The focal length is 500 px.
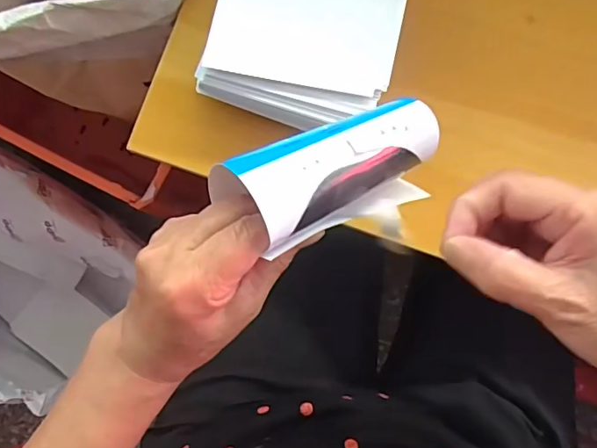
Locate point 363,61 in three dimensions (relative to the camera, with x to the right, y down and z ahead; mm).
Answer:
(45, -112, 350)

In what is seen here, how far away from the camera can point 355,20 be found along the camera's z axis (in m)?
0.359

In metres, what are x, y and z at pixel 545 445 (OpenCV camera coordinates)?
(0.198, 0.177, 0.405)

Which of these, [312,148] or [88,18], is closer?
[312,148]

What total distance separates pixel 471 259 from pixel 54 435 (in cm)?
24.1

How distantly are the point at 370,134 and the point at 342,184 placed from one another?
32 millimetres

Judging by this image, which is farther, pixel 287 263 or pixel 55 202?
pixel 55 202

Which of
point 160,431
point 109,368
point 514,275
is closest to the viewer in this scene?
point 514,275

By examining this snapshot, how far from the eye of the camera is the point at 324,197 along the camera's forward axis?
235 mm

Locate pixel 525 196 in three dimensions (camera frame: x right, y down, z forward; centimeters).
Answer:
(9.4, -1.2, 21.1)

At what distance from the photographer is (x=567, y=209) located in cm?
20.3

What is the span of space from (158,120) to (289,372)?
242 mm

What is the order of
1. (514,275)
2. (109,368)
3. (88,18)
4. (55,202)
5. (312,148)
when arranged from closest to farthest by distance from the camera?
(514,275)
(312,148)
(109,368)
(88,18)
(55,202)

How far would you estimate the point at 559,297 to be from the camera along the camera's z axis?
0.205 metres

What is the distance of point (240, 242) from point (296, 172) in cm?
4.1

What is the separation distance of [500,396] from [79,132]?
914 mm

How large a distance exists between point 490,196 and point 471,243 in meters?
0.023

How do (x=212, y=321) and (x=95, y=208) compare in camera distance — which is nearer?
(x=212, y=321)

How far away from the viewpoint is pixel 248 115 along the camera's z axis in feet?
1.255

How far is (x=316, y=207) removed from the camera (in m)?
0.234

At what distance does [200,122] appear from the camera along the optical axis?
386 mm

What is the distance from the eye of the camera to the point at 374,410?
384 mm

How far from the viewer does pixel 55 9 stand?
38.9 centimetres
